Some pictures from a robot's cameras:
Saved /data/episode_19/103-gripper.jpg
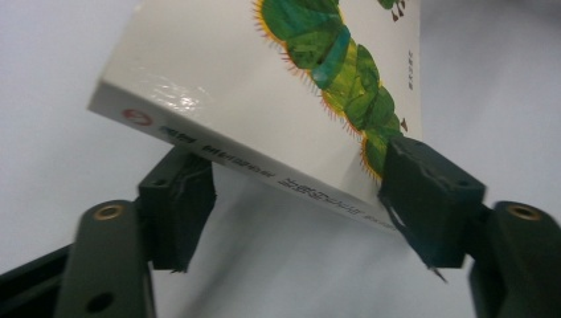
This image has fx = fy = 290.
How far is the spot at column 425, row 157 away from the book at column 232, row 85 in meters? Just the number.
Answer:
0.059
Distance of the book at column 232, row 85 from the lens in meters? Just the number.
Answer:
0.074
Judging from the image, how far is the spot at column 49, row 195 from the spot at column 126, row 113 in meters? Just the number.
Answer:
0.087
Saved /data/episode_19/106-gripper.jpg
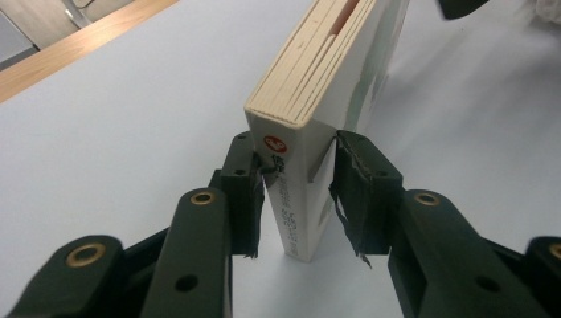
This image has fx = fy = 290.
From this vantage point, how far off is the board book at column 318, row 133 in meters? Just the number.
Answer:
0.083
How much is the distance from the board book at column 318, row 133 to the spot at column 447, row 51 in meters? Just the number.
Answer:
0.247
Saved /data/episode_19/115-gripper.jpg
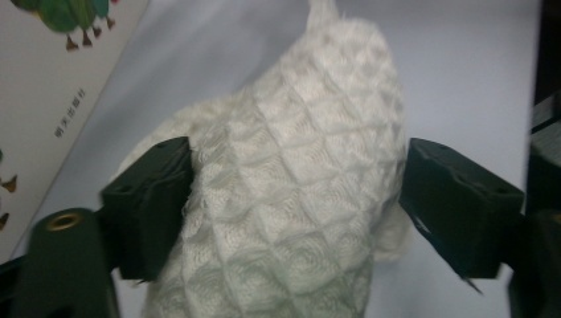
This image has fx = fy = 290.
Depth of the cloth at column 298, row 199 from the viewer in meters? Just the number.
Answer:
0.069
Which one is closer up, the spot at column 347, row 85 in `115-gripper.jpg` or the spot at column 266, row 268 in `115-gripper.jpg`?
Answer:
spot at column 266, row 268 in `115-gripper.jpg`
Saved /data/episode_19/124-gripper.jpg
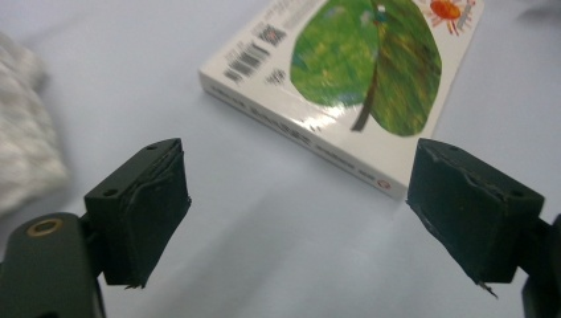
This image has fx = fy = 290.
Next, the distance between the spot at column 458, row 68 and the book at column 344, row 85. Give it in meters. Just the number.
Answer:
0.094
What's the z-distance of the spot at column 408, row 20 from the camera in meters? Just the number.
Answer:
0.196
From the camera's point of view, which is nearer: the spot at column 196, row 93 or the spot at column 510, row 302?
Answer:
spot at column 510, row 302
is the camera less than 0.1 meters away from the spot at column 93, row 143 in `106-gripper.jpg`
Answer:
No.
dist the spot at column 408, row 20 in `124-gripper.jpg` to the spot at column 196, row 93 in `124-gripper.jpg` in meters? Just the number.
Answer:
0.151
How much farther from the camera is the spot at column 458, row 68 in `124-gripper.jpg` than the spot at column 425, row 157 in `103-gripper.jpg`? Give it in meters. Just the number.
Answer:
0.113
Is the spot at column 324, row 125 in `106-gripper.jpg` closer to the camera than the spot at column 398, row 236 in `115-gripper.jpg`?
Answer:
Yes.
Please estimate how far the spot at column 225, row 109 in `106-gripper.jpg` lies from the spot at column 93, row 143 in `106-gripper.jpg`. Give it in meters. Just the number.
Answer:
0.113
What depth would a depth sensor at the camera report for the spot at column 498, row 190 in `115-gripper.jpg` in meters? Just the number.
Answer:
0.066
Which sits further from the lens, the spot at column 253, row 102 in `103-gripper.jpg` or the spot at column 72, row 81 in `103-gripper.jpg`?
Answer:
spot at column 72, row 81 in `103-gripper.jpg`
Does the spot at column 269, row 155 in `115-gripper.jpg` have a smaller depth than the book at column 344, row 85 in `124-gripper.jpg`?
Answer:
Yes.
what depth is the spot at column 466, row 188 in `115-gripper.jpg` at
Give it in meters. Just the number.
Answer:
0.070
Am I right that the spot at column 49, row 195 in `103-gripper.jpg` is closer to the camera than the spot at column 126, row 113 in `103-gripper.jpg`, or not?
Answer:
No.
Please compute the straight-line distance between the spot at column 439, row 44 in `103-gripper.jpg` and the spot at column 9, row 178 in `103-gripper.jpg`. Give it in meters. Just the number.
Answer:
0.254
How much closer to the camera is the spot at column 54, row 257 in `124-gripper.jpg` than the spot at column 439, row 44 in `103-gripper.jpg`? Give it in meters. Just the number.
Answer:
0.141
